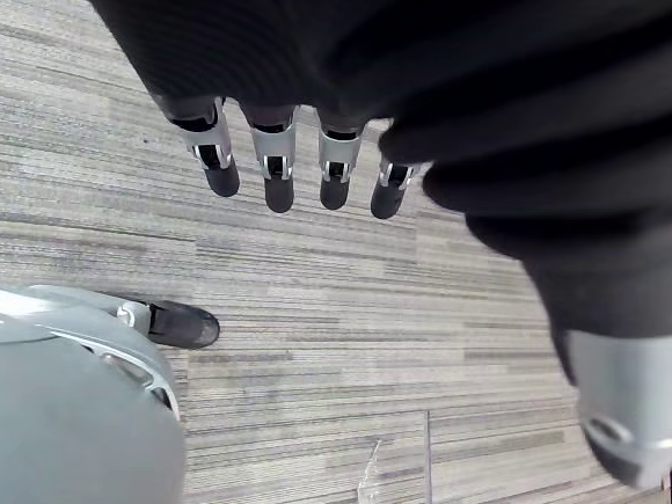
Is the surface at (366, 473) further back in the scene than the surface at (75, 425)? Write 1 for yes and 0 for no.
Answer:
1
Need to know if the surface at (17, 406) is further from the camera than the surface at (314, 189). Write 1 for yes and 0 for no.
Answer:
0
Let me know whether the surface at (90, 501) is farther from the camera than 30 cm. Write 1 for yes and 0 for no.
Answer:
0
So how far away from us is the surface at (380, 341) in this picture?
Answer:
72.0 cm.
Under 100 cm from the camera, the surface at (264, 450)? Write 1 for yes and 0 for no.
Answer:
1
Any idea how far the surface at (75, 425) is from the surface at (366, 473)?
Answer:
62.3 cm.
